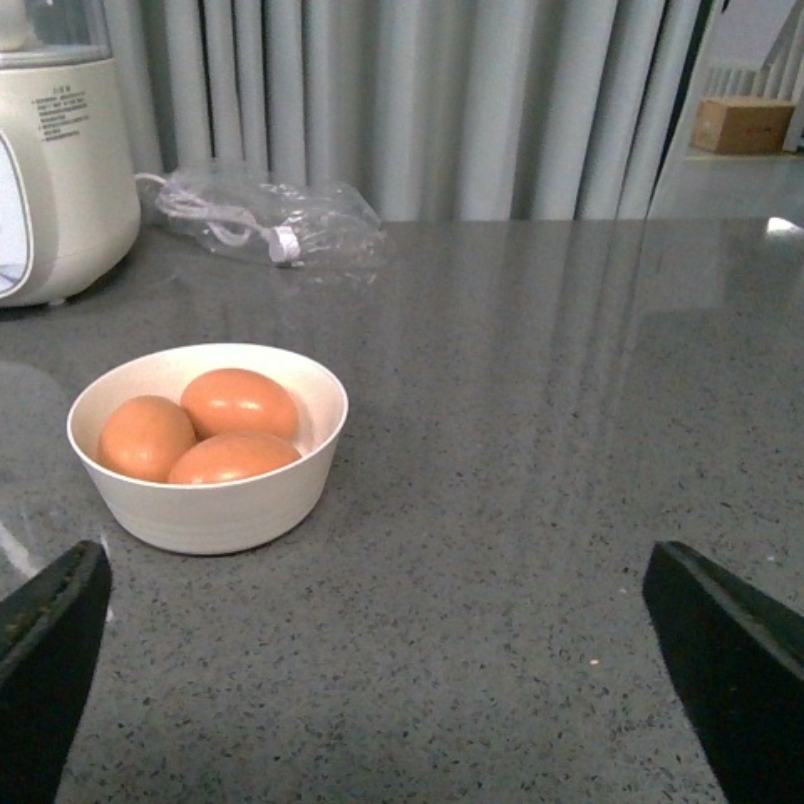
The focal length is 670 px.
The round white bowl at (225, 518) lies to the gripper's left.
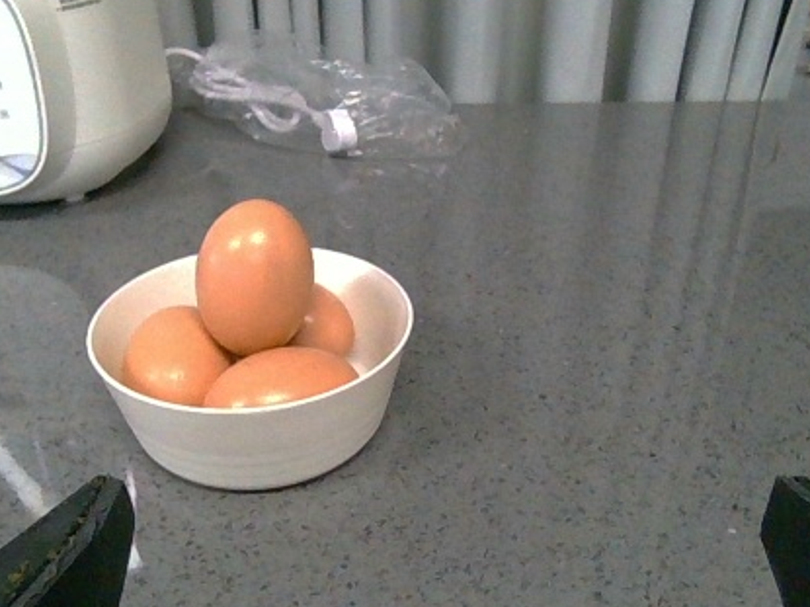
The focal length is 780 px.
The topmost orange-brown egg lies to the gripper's left.
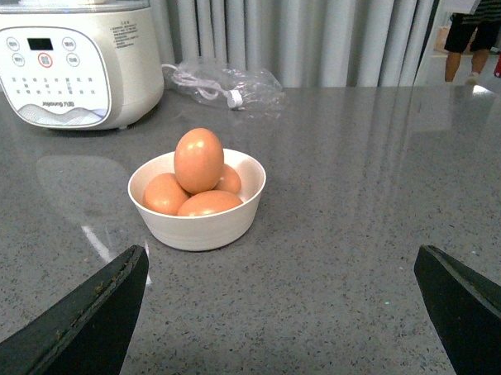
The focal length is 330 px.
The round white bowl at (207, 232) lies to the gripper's left.
